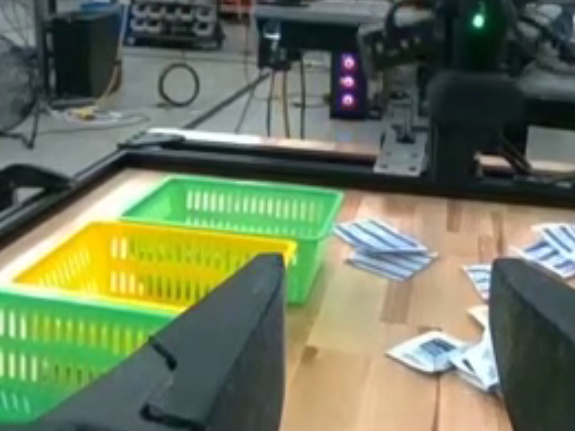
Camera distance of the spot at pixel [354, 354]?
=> around 45.6 cm
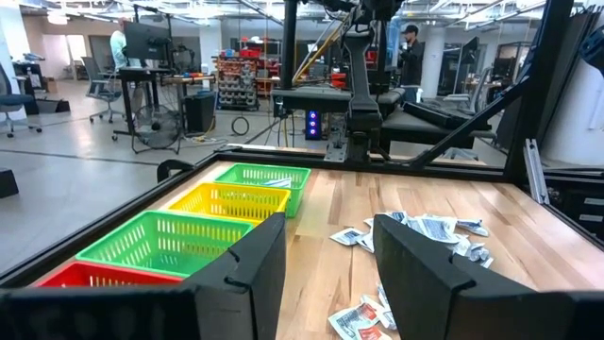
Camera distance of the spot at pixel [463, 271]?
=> around 6.6 cm
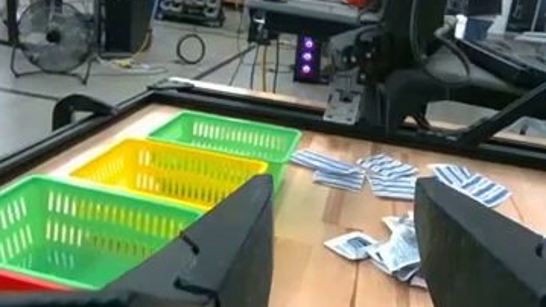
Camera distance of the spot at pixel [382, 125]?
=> around 70.6 cm
